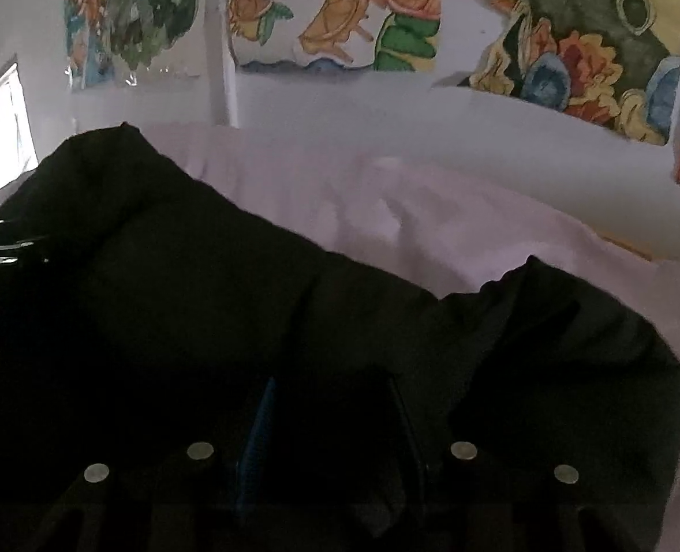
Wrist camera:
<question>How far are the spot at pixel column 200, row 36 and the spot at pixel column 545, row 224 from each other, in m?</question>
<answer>0.486m</answer>
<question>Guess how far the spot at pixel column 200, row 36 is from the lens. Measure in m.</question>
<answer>0.388m</answer>
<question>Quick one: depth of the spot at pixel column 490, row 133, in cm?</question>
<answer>31.9cm</answer>
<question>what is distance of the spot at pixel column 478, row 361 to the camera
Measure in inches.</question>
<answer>5.2in</answer>
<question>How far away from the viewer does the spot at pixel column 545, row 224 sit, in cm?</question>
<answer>25.6cm</answer>
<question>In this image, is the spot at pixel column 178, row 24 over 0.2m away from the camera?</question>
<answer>yes</answer>
